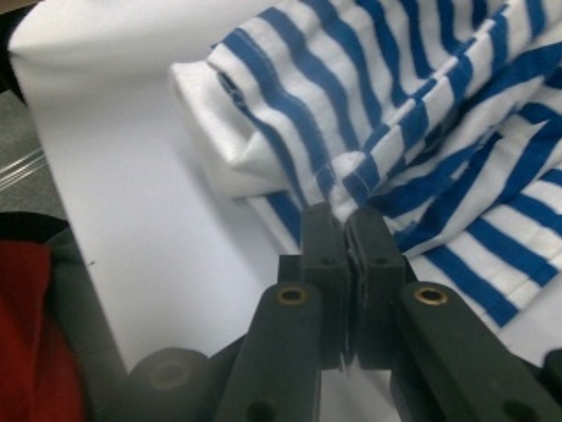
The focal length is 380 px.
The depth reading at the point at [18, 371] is 20.8 centimeters.
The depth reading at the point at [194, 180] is 17.5 centimeters.
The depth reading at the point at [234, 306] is 13.9 centimeters.
